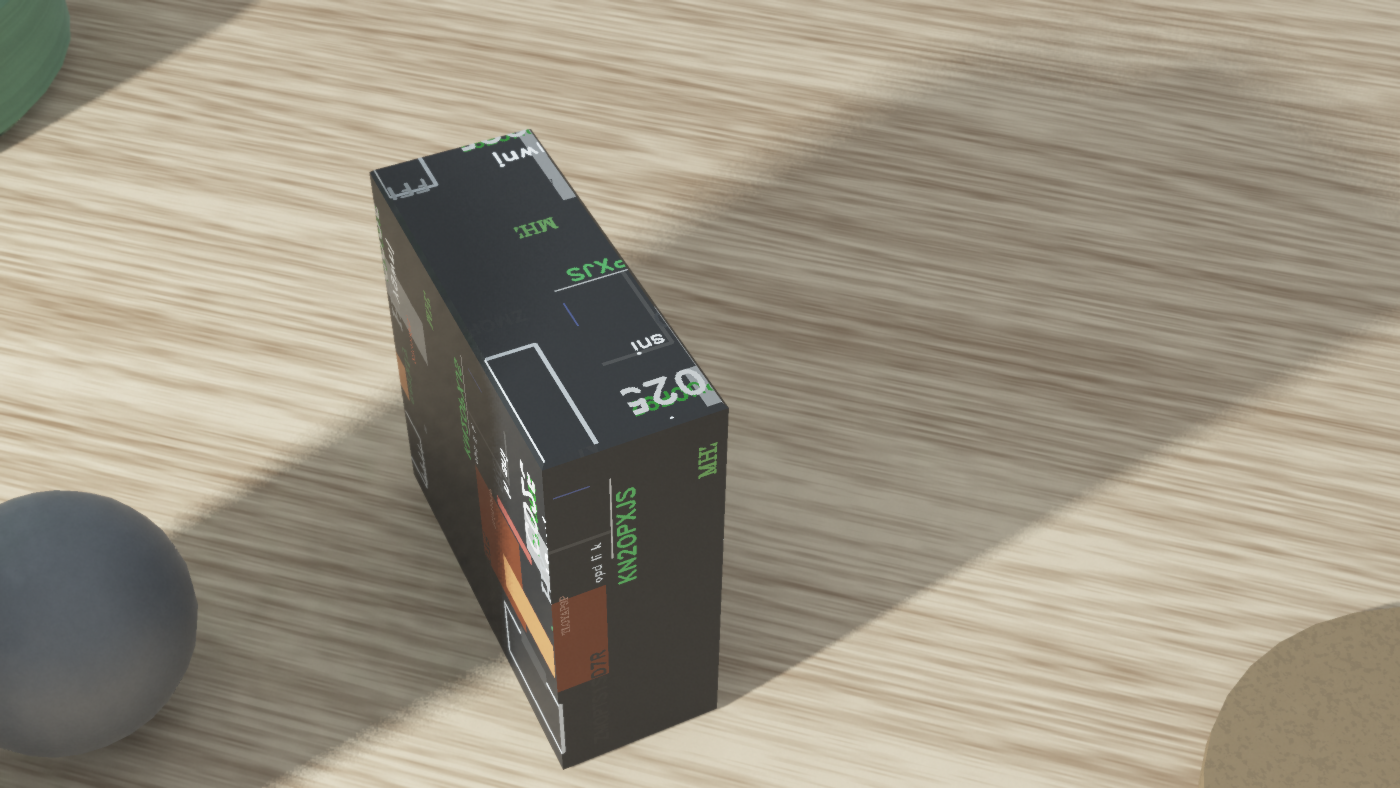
(1) I want to know how far the ball at pixel (87, 622) is from the camera. In millimetres, please.
Solution: 258 millimetres
(2) Now determine: pixel (820, 146) or pixel (521, 531), which is farther from the camera?
Solution: Pixel (820, 146)
(3) Pixel (1105, 718) vs the box at pixel (558, 441), which is nearer the lens?
Solution: The box at pixel (558, 441)
(4) Give me the depth of pixel (447, 261). In millimetres, please.
Solution: 261 millimetres
(5) How far is pixel (820, 146) located from the box at pixel (558, 441) (millimetres)?
Solution: 193 millimetres
(6) How far from pixel (130, 544) is the ball at pixel (87, 622) (millimetres)?
Solution: 15 millimetres
(7) Please report the distance between the lens and pixel (594, 255). In millimetres, please.
Solution: 263 millimetres
(8) How far is it from pixel (521, 531) over to pixel (447, 261) (millimetres)?
Solution: 43 millimetres
